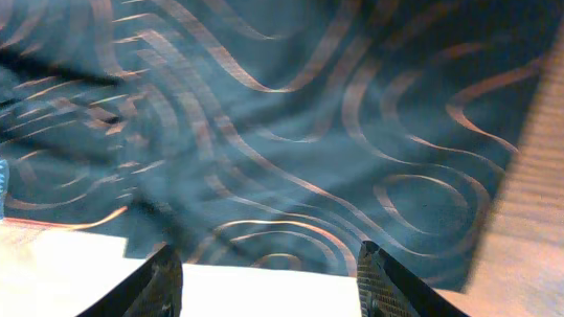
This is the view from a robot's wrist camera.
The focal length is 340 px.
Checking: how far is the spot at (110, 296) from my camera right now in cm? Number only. 6.5
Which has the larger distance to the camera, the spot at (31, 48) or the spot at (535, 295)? spot at (535, 295)
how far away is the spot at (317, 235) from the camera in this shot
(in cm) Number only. 20.1
